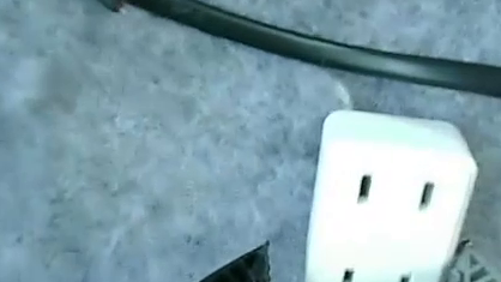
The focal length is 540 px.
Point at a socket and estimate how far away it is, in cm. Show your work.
Position in the image: (385, 219)
Endpoints: (310, 224), (456, 244)
Apparent span = sqrt((456 - 310)**2 + (244 - 224)**2) = 147 px
True span ~ 3.0 cm
Depth = focal length * true span / apparent span = 540 * 3.0 / 147 = 11.0 cm
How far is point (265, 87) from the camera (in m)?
0.117
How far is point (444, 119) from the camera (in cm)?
11.7
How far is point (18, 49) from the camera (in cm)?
11.7
